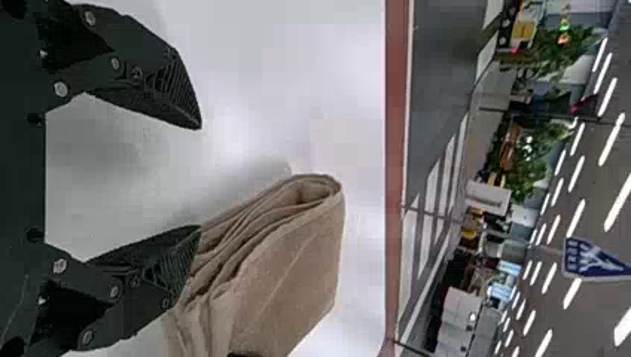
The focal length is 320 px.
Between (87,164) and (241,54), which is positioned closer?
(87,164)

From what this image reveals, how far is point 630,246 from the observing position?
4697 mm

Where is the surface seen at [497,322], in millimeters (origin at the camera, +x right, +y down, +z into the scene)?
(4364, 3478, 7647)

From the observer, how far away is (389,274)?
3866 mm

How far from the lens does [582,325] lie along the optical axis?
4731 millimetres

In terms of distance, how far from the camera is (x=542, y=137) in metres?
9.43

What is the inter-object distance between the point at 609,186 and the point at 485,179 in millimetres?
2622

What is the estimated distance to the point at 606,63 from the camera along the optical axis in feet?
27.39

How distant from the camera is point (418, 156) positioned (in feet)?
12.24

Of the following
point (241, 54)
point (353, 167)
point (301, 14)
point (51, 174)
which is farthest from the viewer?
point (353, 167)

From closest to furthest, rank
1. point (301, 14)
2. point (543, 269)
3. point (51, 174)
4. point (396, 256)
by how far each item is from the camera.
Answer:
point (51, 174) → point (301, 14) → point (396, 256) → point (543, 269)

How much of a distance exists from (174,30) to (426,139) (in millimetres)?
3868

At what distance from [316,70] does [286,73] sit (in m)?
0.05

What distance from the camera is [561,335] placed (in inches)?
203.47

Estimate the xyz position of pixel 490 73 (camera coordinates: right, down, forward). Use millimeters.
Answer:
(3554, -2107, 6506)

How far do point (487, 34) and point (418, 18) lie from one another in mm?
3644

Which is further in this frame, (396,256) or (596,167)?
(596,167)

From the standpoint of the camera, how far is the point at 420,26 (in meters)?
2.85

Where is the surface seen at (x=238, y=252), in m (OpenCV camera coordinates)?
(-0.063, 0.062, 0.264)

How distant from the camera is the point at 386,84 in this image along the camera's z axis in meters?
2.56

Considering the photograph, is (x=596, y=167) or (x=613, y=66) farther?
(x=613, y=66)

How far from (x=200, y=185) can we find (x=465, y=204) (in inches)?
314.64

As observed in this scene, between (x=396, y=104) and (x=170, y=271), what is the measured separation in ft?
9.42
